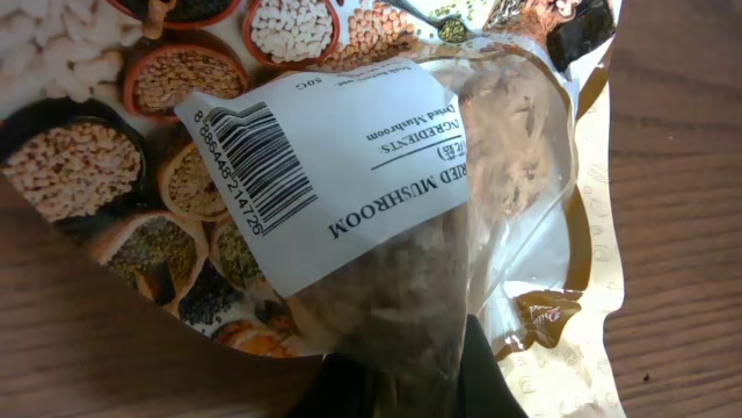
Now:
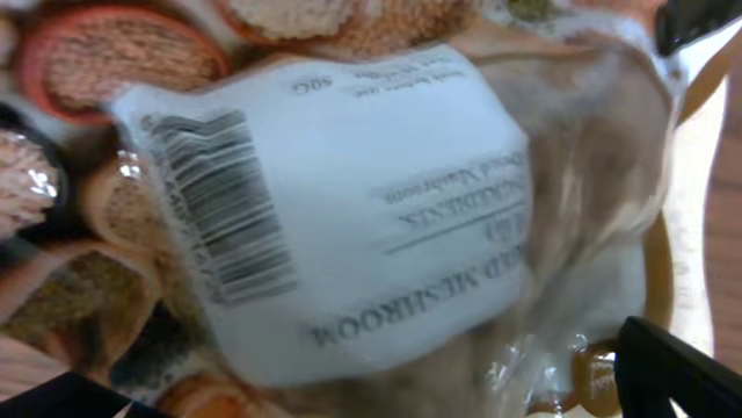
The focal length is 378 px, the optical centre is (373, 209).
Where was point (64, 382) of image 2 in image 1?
on the gripper
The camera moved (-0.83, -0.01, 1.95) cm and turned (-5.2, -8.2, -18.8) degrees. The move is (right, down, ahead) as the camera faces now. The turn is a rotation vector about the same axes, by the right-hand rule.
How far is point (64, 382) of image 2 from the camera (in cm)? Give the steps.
Match in image 1: it moves with the camera, so can't triangulate
Depth by eye ≈ 6.2 cm
